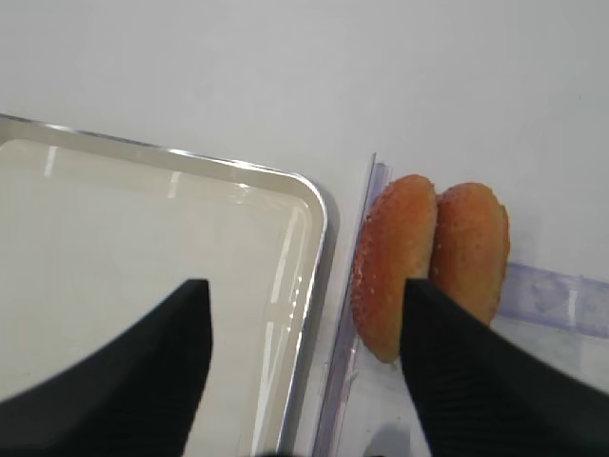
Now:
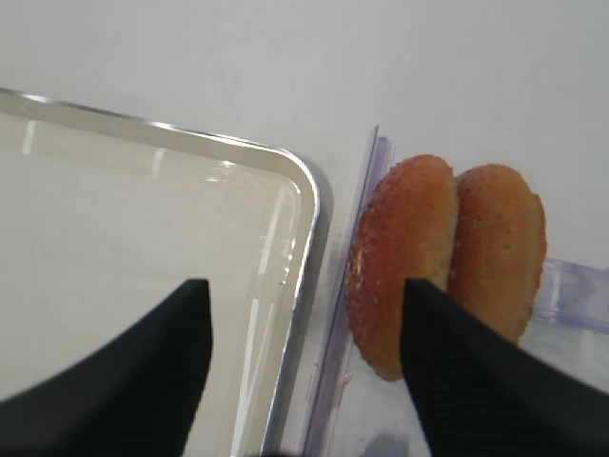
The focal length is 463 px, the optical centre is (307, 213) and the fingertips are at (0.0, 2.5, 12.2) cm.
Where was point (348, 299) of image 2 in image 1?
[352, 295]
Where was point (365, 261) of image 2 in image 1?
[364, 260]
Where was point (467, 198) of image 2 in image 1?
[447, 209]
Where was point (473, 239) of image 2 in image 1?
[451, 241]
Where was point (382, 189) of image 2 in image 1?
[377, 203]
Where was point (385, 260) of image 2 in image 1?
[379, 258]
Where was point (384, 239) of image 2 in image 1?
[379, 242]
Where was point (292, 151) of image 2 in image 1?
[303, 175]
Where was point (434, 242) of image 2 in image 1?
[417, 242]
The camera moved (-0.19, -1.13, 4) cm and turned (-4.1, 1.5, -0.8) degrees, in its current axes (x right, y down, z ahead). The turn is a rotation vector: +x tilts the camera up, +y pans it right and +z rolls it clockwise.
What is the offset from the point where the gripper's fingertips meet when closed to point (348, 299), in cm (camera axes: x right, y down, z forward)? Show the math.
In image 1: (352, 295)
Lens distortion: small
Without the rotation = (352, 295) rotated by (4.1, -1.5, 0.8) degrees = (338, 262)
Disparity in y = 262 - 299 = -37 px
Pixels from centre = 262 - 213 = 49 px
Depth = (focal length · move down - pixels from centre · move ahead) / disparity = (463 · (-1.13) - 49 · 4) / (-37) = (-523.19 - 196) / (-37) = -719.19 / (-37) = 19.4 cm
Right of the camera = (x - centre x) · depth / focal length = (348 - 307) · 19.4 / 463 = 1.7 cm
Down from the camera = (y - centre y) · depth / focal length = (299 - 213) · 19.4 / 463 = 3.6 cm
From the fingertips = (right, down, depth) - fingertips = (1.7, 3.6, 19.4) - (0.0, 2.5, 12.2) = (1.7, 1.1, 7.2) cm
Between the fingers? no
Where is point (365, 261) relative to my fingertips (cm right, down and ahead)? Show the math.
In image 1: (364, 260)
Lens distortion: small
Without the rotation = (364, 260) rotated by (4.1, -1.5, 0.8) degrees = (351, 227)
Disparity in y = 227 - 261 = -34 px
Pixels from centre = 227 - 213 = 14 px
Depth = (focal length · move down - pixels from centre · move ahead) / disparity = (463 · (-1.13) - 14 · 4) / (-34) = (-523.19 - 56) / (-34) = -579.19 / (-34) = 17.0 cm
Right of the camera = (x - centre x) · depth / focal length = (365 - 307) · 17.0 / 463 = 2.1 cm
Down from the camera = (y - centre y) · depth / focal length = (261 - 213) · 17.0 / 463 = 1.8 cm
From the fingertips = (right, down, depth) - fingertips = (2.1, 1.8, 17.0) - (0.0, 2.5, 12.2) = (2.1, -0.7, 4.8) cm
Between the fingers? no
